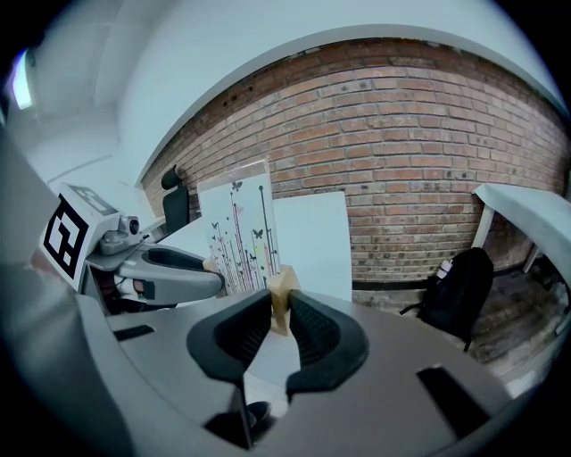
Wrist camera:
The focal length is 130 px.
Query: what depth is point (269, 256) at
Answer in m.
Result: approximately 0.105 m
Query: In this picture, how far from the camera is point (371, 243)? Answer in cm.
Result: approximately 69.1 cm
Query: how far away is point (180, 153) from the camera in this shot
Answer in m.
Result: approximately 0.929 m
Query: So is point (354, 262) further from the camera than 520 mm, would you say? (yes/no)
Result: yes
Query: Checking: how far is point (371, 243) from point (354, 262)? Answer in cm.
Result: approximately 18.0 cm
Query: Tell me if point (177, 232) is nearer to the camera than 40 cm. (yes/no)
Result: no
